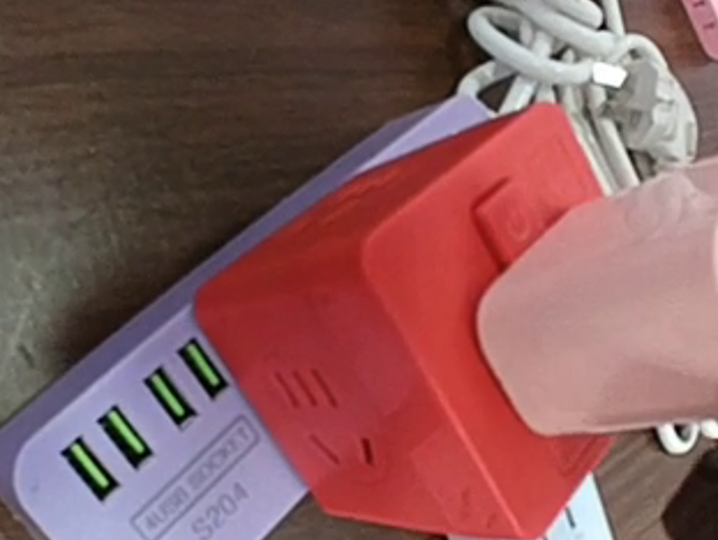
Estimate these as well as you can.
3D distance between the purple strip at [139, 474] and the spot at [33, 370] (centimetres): 4.0
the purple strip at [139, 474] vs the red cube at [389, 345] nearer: red cube
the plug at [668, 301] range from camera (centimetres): 8.6
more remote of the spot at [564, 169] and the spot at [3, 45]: spot at [3, 45]
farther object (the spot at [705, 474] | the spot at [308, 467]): spot at [308, 467]
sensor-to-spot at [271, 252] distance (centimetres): 13.4
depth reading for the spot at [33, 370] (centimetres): 16.2
